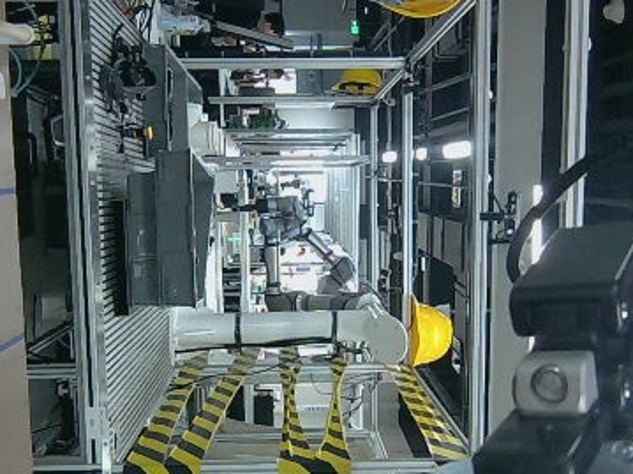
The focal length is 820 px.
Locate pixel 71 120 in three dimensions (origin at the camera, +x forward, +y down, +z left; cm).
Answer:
(189.6, -26.4, 56.0)

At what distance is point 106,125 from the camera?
6.868 ft

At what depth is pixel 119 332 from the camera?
7.137 feet

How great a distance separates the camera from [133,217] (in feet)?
6.94

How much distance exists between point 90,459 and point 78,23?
3.382 ft

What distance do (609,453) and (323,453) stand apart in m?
1.93

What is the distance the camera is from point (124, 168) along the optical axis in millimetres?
2182

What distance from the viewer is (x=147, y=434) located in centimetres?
228.2

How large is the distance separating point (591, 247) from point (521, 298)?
3.1 cm

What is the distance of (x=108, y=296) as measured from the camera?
6.715ft

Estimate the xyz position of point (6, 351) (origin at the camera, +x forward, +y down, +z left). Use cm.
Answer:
(125.4, 17.8, 48.2)

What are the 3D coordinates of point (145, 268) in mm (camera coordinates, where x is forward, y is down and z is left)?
(2127, 83, 446)

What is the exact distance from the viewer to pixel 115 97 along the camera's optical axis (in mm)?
2120

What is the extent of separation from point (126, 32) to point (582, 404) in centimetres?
229.8

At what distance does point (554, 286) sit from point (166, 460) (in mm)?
2017

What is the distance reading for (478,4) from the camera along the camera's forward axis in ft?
6.54

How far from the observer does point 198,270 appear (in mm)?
2180
